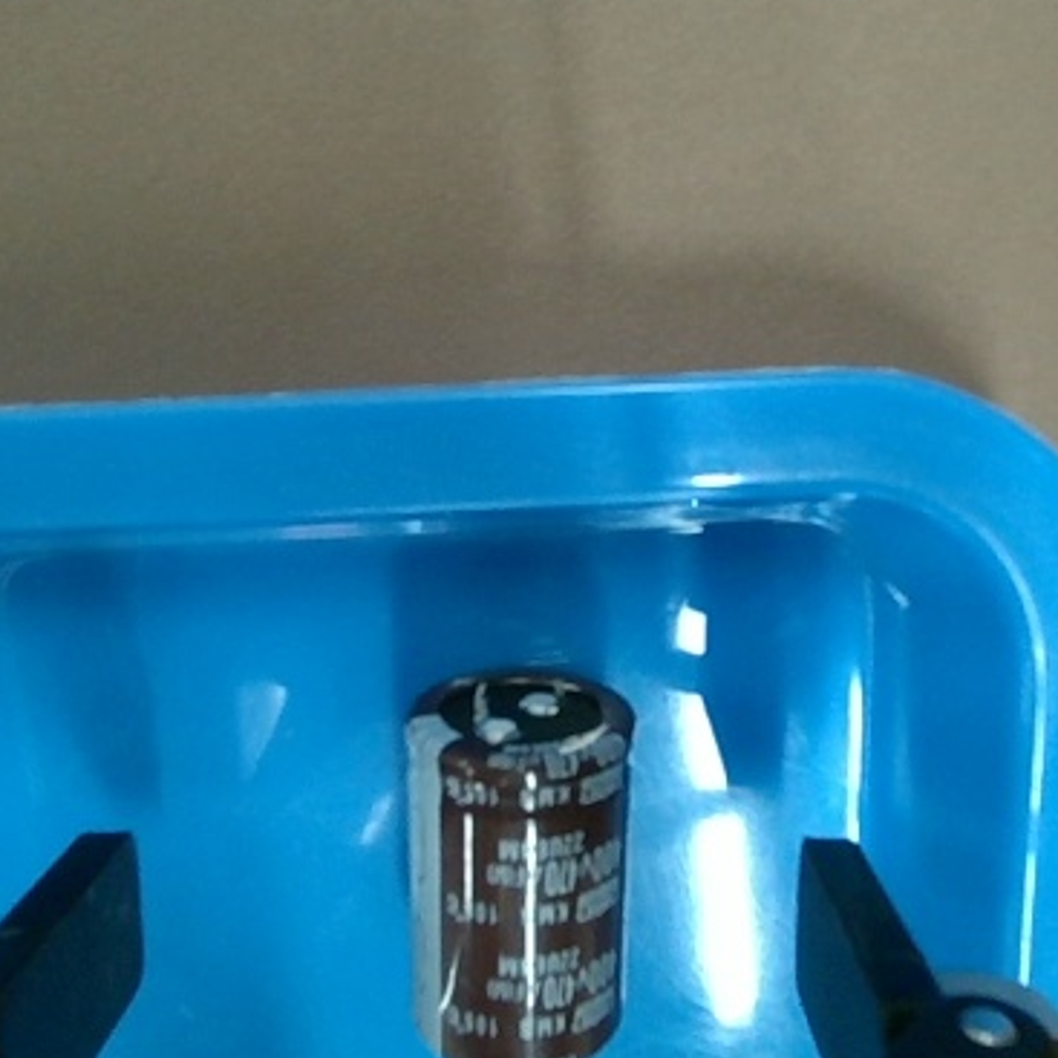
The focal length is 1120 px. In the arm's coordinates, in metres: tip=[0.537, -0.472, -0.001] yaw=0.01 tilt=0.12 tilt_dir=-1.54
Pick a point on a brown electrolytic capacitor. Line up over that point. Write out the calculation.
Brown electrolytic capacitor: pixel (531, 869)
Where the gripper would land: (469, 898)
Error right in the picture ≈ 0.009 m
Error up in the picture ≈ 0.020 m
Picture right, in the arm's axes = (cos(yaw), sin(yaw)) = (cos(0.01), sin(0.01)) = (1.000, 0.010)
Picture up, in the arm's axes = (-sin(yaw), cos(yaw)) = (-0.010, 1.000)
Move = error right × picture right + error up × picture up = 0.009 × (1.000, 0.010) + 0.020 × (-0.010, 1.000) = (0.009, 0.020) m
Target = tip + move = (0.537, -0.472) + (0.009, 0.020) = (0.546, -0.452) m
Length of the move = √(0.009² + 0.020²) = 0.022 m
Lined up already (within 0.02 m)? 0.022 ≥ 0.02, so no
